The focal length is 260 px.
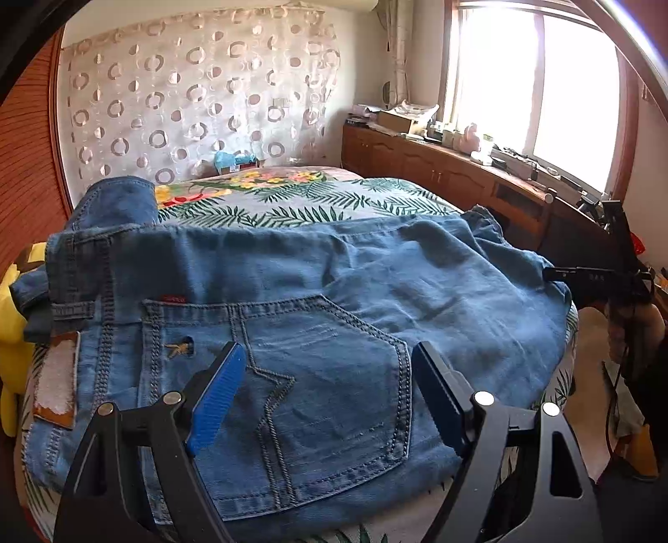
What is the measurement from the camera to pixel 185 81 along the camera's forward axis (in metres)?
1.169

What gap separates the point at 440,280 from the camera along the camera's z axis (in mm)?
226

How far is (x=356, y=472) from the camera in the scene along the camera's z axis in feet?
0.331

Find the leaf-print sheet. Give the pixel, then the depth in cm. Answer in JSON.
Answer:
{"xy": [292, 205], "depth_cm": 36.9}

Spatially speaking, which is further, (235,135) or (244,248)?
(235,135)

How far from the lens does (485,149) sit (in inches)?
47.99

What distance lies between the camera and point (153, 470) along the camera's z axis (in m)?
0.079

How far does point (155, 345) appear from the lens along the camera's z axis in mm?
135

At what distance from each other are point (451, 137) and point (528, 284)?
1.654 meters

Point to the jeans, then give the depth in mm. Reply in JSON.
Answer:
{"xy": [317, 301], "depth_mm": 187}

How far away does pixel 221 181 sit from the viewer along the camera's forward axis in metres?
1.158

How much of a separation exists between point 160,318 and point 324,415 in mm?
124

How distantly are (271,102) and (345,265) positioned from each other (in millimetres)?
1973

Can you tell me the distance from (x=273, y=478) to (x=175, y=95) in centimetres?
205.9

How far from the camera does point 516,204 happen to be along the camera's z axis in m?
0.980

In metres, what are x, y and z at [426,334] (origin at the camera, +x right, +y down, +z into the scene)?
(0.067, 0.036, 0.167)

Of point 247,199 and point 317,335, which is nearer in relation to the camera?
point 317,335

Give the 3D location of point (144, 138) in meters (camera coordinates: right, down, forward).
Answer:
(-1.304, -1.013, 1.261)

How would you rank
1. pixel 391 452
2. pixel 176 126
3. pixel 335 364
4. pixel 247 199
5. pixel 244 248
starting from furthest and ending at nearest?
pixel 176 126, pixel 247 199, pixel 244 248, pixel 335 364, pixel 391 452
